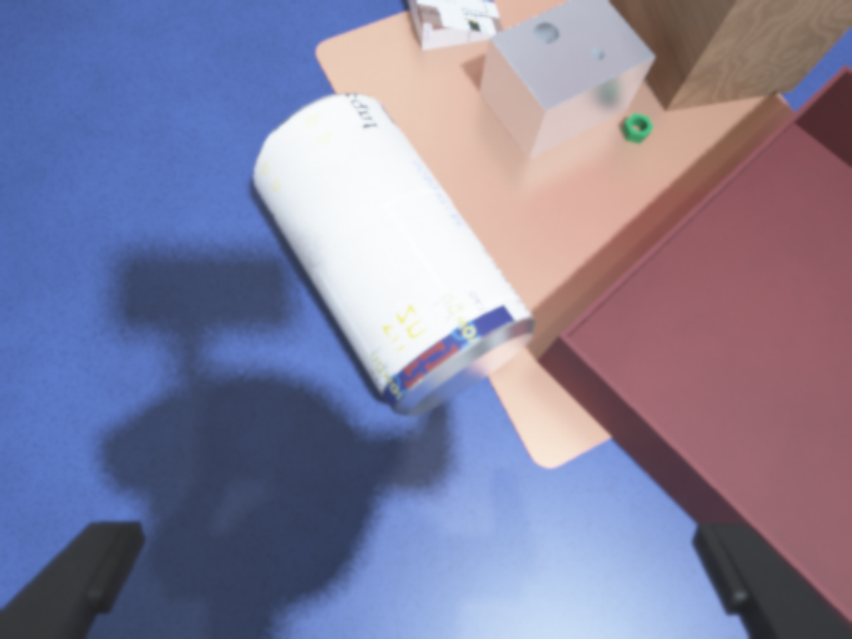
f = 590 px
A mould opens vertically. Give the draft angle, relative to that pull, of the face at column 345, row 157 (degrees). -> 88
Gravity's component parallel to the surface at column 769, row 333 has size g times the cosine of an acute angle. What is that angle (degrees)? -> 90
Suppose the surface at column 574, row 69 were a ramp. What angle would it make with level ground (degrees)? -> 0
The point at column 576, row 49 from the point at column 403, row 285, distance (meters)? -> 0.154
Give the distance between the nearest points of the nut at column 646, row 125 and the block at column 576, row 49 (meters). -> 0.006
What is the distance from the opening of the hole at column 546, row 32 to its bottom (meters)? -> 0.011
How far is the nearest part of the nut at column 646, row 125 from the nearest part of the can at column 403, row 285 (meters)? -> 0.114
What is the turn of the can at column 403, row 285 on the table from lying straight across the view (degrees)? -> 58
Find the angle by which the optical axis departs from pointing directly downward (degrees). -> 18
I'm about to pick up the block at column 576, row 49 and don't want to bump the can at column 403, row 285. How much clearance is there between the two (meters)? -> 0.062
